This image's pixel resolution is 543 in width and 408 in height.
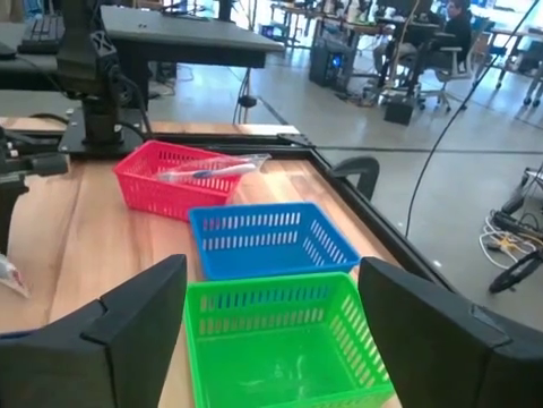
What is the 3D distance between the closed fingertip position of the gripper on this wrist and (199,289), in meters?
0.193

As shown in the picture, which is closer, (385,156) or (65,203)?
(65,203)

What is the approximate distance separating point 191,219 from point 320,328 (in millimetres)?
165

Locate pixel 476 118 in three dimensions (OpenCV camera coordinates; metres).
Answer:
(2.489, -1.040, 4.617)

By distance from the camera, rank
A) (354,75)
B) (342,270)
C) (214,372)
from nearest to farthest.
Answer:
(214,372)
(342,270)
(354,75)

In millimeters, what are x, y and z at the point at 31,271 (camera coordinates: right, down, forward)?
(-240, 67, 345)

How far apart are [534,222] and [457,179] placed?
2.137 feet

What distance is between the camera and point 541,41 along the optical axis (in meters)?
4.867

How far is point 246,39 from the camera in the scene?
0.959m

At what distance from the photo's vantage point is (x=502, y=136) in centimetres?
411.5

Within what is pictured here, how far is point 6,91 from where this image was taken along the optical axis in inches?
30.70

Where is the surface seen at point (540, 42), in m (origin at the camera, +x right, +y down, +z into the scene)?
(3.456, -2.082, 4.952)

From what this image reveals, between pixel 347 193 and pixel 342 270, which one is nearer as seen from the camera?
pixel 342 270

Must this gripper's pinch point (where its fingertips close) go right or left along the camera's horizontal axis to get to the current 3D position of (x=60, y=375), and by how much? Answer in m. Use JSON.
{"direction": "left", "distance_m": 0.030}

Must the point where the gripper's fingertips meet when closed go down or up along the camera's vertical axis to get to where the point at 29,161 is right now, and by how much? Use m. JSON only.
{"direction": "up", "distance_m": 0.061}

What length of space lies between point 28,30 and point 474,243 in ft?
7.558

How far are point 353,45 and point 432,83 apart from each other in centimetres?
111.9

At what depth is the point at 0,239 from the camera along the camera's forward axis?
1.134ft

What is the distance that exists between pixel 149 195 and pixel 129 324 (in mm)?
403

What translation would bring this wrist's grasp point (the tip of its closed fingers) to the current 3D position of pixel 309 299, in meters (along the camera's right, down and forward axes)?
(0.030, 0.066, 0.217)

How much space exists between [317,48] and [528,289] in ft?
12.892

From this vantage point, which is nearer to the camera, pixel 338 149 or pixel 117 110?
pixel 117 110

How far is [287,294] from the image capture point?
0.317 meters

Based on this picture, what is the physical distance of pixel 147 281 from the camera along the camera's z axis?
8.3 cm

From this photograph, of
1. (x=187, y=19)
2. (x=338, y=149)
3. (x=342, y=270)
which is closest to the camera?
(x=342, y=270)

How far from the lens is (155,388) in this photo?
0.080m

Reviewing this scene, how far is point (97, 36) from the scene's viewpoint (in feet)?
1.577
